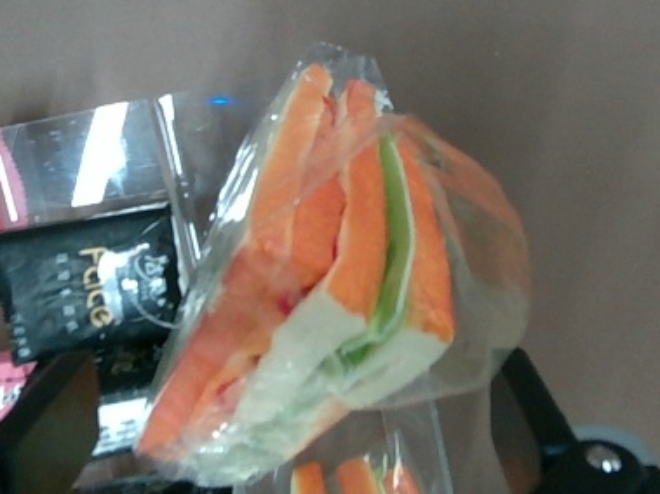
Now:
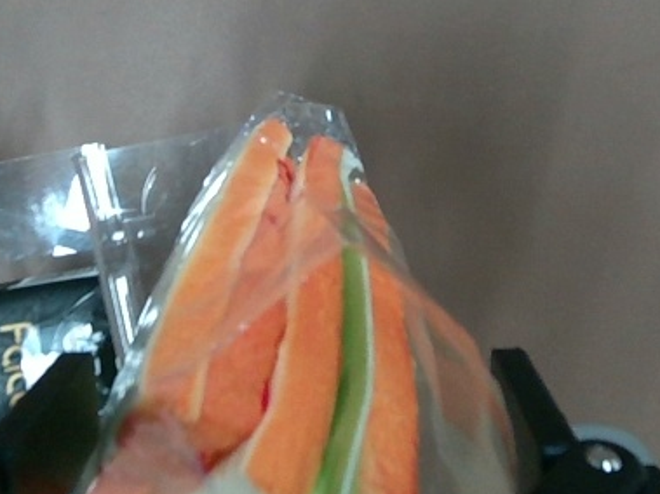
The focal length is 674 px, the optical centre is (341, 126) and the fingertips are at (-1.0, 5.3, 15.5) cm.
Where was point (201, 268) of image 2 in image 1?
[278, 161]
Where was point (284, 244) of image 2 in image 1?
[336, 150]
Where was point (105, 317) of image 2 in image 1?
[171, 241]
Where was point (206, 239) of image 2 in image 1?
[278, 143]
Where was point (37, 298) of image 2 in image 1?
[111, 226]
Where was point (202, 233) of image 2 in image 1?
[275, 144]
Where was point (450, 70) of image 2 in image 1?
[456, 45]
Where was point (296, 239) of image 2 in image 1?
[345, 147]
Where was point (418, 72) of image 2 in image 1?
[428, 46]
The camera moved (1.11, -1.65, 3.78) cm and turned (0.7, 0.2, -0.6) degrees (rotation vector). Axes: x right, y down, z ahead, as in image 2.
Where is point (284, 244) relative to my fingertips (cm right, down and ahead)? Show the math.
Same point in image 1: (336, 150)
Lens distortion: small
Corrected for the turn = (336, 150) rotated by (-0.7, -0.2, 0.6) degrees = (333, 158)
Shift in y = 158 - 244 = -86 px
Pixels from centre = 158 - 126 = 32 px
Depth = (focal length × move down - pixels from centre × move ahead) / shift = (674 × (-1.65) - 32 × 3.78) / (-86) = (-1112.1 - 120.96) / (-86) = -1233.06 / (-86) = 14.3 cm
Right of the camera = (x - centre x) × depth / focal length = (284 - 341) × 14.3 / 674 = -1.2 cm
Down from the camera = (y - centre y) × depth / focal length = (244 - 126) × 14.3 / 674 = 2.5 cm
From the fingertips = (right, down, depth) - fingertips = (-1.2, 2.5, 14.3) - (-1.0, 5.3, 15.5) = (-0.2, -2.8, -1.2) cm
Between the fingers? no
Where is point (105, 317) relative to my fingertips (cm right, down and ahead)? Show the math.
Same point in image 1: (171, 241)
Lens distortion: small
Corrected for the turn = (171, 241) rotated by (-0.7, -0.2, 0.6) degrees = (167, 248)
Shift in y = 248 - 317 = -69 px
Pixels from centre = 248 - 126 = 122 px
Depth = (focal length × move down - pixels from centre × move ahead) / shift = (674 × (-1.65) - 122 × 3.78) / (-69) = (-1112.1 - 461.16) / (-69) = -1573.26 / (-69) = 22.8 cm
Right of the camera = (x - centre x) × depth / focal length = (105 - 341) × 22.8 / 674 = -8.0 cm
Down from the camera = (y - centre y) × depth / focal length = (317 - 126) × 22.8 / 674 = 6.5 cm
From the fingertips = (right, down, depth) - fingertips = (-8.0, 6.5, 22.8) - (-1.0, 5.3, 15.5) = (-7.0, 1.2, 7.3) cm
Between the fingers? no
